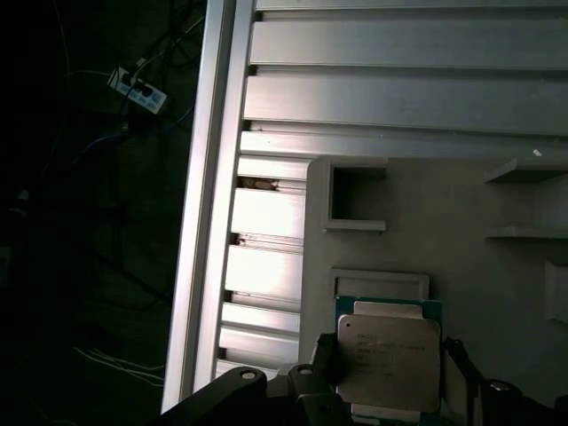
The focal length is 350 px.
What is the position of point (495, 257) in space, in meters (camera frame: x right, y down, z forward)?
(0.122, 0.022, 0.200)

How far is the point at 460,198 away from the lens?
20.6 centimetres

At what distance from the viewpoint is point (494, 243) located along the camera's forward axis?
201 mm

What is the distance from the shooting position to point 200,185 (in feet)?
0.801

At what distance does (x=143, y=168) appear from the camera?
1121 mm

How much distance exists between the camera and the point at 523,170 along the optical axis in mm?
174

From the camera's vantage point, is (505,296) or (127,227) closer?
(505,296)

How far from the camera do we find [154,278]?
1086 millimetres

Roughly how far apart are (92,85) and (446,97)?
1284mm

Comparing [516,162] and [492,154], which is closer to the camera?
[516,162]

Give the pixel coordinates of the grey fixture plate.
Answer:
[461,231]

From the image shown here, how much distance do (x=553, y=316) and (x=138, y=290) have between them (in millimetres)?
1103

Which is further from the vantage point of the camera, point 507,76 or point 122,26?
point 122,26

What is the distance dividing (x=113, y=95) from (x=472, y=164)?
1232 mm

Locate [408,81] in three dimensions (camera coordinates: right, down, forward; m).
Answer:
(0.081, -0.089, 0.224)

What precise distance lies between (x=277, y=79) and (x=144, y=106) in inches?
39.44

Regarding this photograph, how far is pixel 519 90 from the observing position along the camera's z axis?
209 mm

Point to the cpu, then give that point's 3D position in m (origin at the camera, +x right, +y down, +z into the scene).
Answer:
(388, 356), at (0.036, 0.046, 0.119)

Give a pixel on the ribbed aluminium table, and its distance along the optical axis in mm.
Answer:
[399,98], 225 mm

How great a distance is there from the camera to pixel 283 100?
24.1 centimetres
